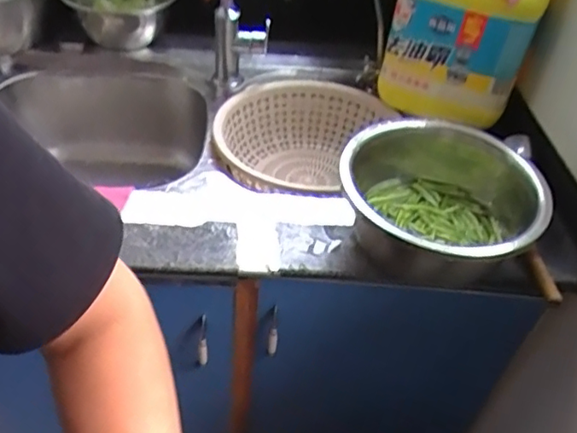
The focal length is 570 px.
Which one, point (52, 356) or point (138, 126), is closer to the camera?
point (52, 356)

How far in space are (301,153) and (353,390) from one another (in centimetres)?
39.8

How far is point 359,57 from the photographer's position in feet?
3.10

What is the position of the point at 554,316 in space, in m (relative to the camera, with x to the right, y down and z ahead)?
(0.341, 0.128, 0.733)

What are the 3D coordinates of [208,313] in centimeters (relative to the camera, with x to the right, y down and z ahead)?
(-10.2, 12.4, 73.1)

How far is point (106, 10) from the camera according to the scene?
36.85 inches

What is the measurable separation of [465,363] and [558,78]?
1.321 feet

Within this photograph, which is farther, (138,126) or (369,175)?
(138,126)

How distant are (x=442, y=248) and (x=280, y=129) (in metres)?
0.47

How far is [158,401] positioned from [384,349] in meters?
0.53

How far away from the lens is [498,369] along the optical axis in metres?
0.80

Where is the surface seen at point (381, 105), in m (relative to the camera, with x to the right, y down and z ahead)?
(0.145, -0.175, 0.897)

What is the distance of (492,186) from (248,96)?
41.1 cm

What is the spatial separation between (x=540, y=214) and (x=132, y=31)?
2.377ft

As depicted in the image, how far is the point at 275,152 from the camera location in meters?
0.97

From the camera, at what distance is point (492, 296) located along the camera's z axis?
72.4 cm

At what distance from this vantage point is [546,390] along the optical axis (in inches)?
30.47

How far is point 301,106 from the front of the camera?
3.141 feet

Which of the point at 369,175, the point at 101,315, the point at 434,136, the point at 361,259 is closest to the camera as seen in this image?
the point at 101,315

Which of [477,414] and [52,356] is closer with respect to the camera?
[52,356]

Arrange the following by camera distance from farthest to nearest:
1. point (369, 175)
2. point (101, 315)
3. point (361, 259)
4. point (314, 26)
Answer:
point (314, 26) > point (369, 175) > point (361, 259) > point (101, 315)

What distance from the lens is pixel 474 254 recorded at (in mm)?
569

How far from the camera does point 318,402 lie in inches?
36.49
